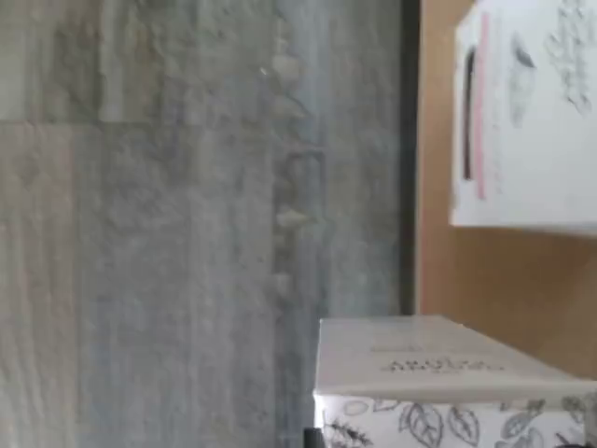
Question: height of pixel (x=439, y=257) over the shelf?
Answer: 0.0 cm

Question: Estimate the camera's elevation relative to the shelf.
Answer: 35.1 cm

